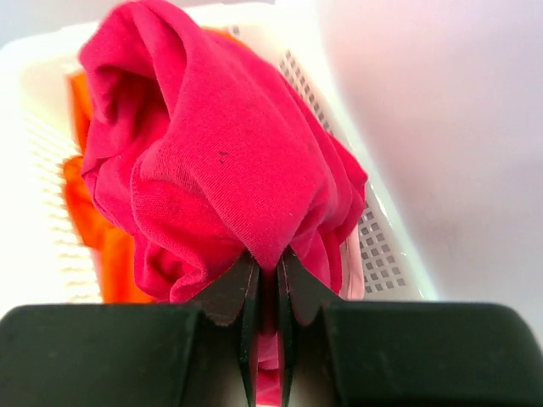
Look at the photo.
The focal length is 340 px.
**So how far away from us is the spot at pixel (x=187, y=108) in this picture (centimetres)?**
11 centimetres.

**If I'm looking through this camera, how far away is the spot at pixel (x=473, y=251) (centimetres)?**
25 centimetres.

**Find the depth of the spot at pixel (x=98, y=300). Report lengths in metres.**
0.24 metres.

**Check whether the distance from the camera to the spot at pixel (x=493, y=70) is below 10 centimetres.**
Nope.

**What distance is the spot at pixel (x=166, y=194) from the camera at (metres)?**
0.12 metres.

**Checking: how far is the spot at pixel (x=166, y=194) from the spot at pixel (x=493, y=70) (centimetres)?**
21 centimetres.

